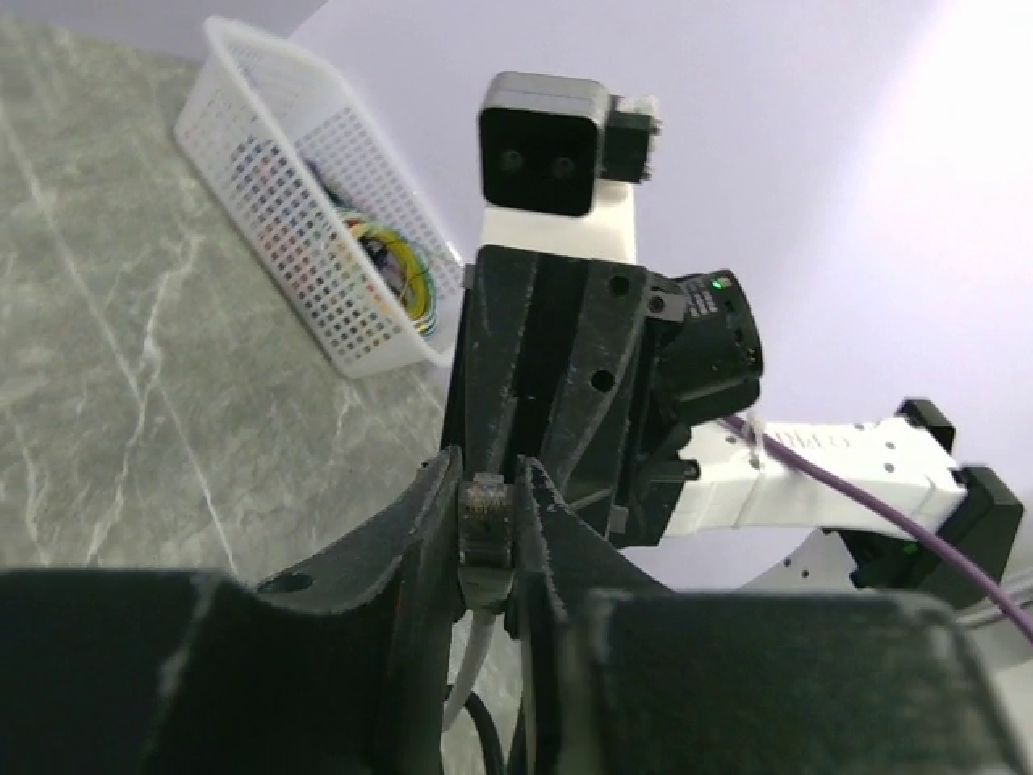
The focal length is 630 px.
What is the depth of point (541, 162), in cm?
21.7
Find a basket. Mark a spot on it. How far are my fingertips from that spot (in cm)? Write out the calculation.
Where the fingertips would meet: pixel (489, 466), depth ≈ 14.9 cm
Basket: pixel (292, 108), depth ≈ 70.7 cm
Forward = object depth - fingertip depth = 70.7 - 14.9 = 55.8 cm
Right of the fingertips ≈ -24.4 cm
Down from the fingertips ≈ -33.6 cm
Total distance = √(forward² + right² + down²) = √(55.8² + (-24.4)² + (-33.6)²) = 69.6 cm
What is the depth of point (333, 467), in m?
0.531
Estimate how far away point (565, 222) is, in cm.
23.0
